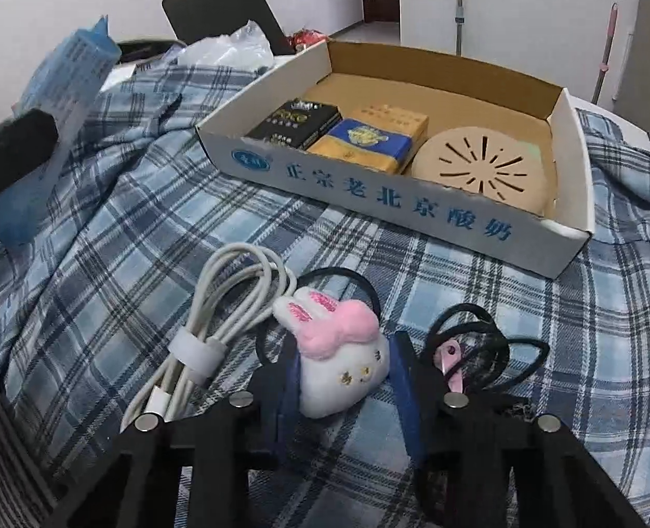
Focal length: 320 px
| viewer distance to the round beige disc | 16 cm |
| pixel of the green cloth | no green cloth in this image |
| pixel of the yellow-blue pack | 371,137 |
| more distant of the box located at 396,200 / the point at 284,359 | the box located at 396,200 |
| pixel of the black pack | 292,122 |
